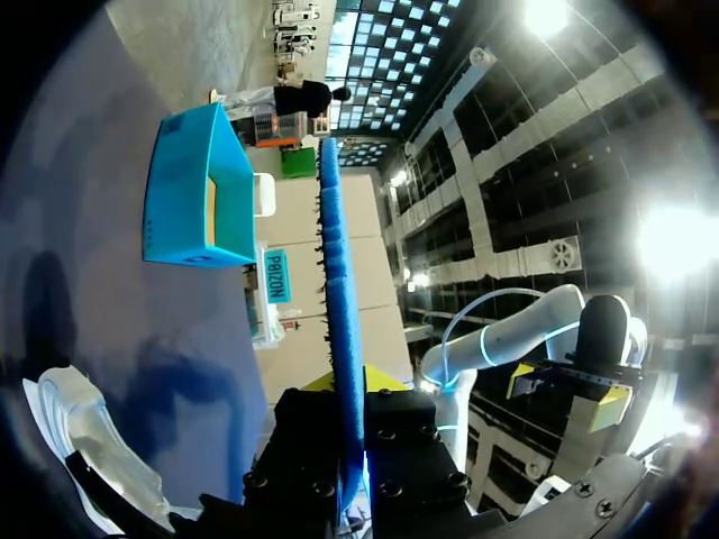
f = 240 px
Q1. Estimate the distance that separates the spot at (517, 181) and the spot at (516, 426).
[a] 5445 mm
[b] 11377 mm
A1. a

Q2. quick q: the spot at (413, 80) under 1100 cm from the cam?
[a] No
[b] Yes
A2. b

